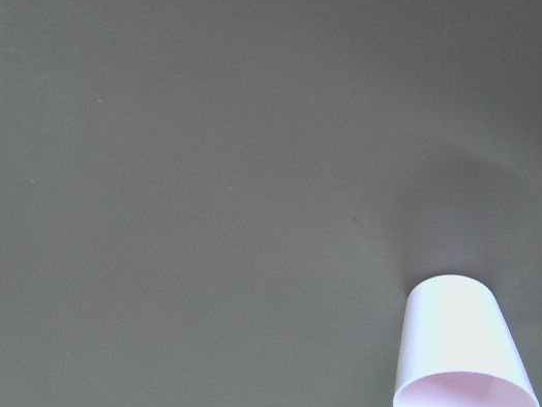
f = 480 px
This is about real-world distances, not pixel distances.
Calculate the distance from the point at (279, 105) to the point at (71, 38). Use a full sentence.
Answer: The 3D distance between the point at (279, 105) and the point at (71, 38) comes to 124 millimetres.
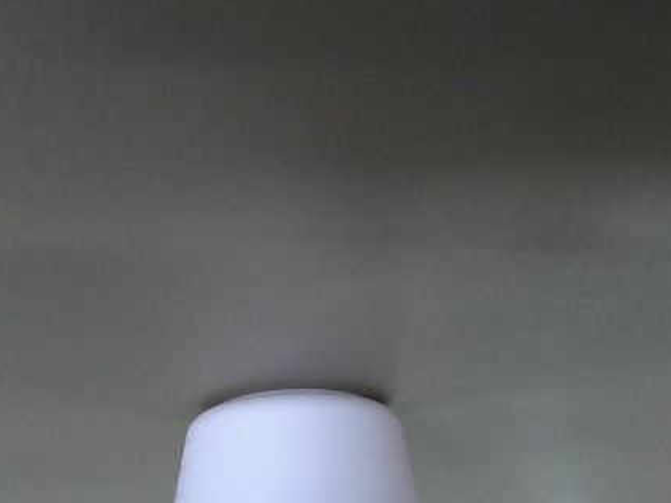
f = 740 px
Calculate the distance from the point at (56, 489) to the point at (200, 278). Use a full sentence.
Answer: The 3D distance between the point at (56, 489) and the point at (200, 278) comes to 216 millimetres.
